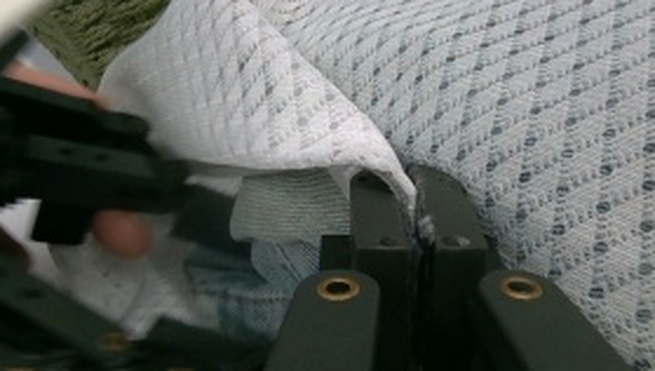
Prompt: Measured from the camera, is the point at (365, 327) farther than the point at (66, 34)?
Response: Nope.

Prompt: I'd like the distance from the camera to the point at (383, 137).
Response: 110 millimeters.

Prompt: Report the point-to-point distance between the point at (381, 153) and the point at (66, 34).
Response: 205 millimeters.

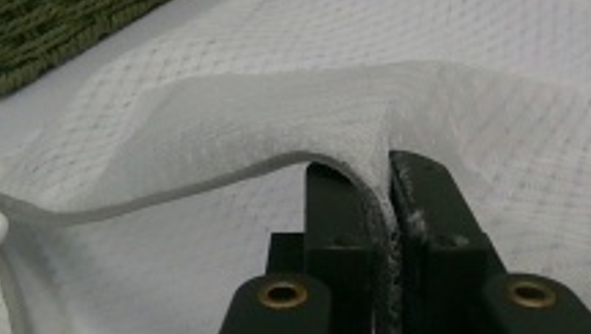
Prompt: Measured from the camera, is the point at (212, 242) farther than the point at (127, 97)?
Response: Nope.

Prompt: I'd like the distance from the camera to the point at (6, 286).
Response: 198 millimeters.

Prompt: Report the point-to-point distance between the point at (190, 318) and the point at (127, 97).
Response: 103 millimeters.

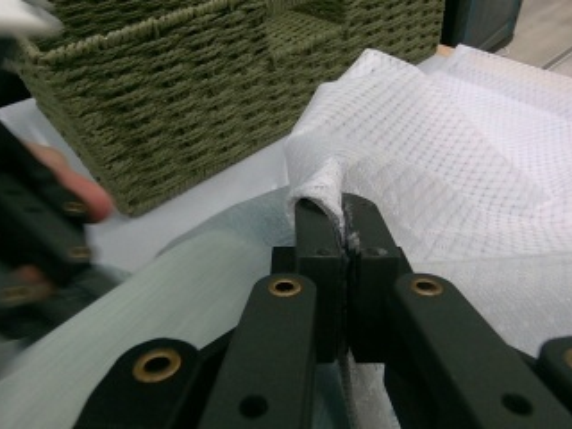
Prompt: Measured from the camera, is the point at (13, 236) farther than the point at (190, 88)?
Response: Nope.

Prompt: I'd like the distance from the camera to the point at (571, 92).
Response: 322 millimeters.

Prompt: Report the point-to-point distance between the point at (190, 88) and the point at (13, 236).
Response: 162 millimeters.

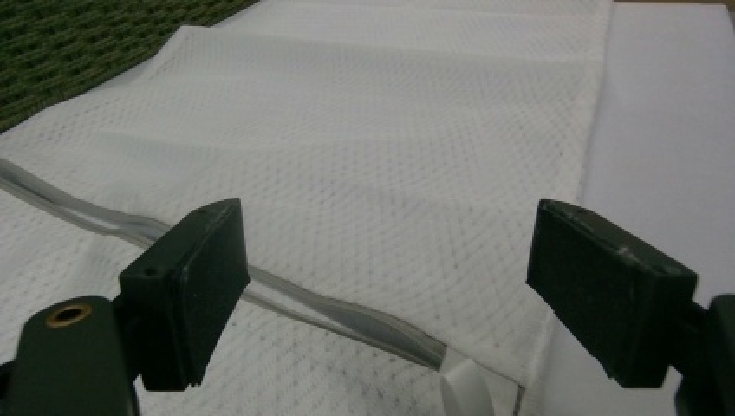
Prompt: Measured from the camera, is the point at (234, 84) farther than the point at (226, 264)?
Response: Yep.

Prompt: I'd like the distance from the camera to the point at (345, 103).
Response: 273 millimeters.

Prompt: Report the point-to-point distance between the point at (146, 266) and the point at (226, 264).
Response: 22 millimeters.

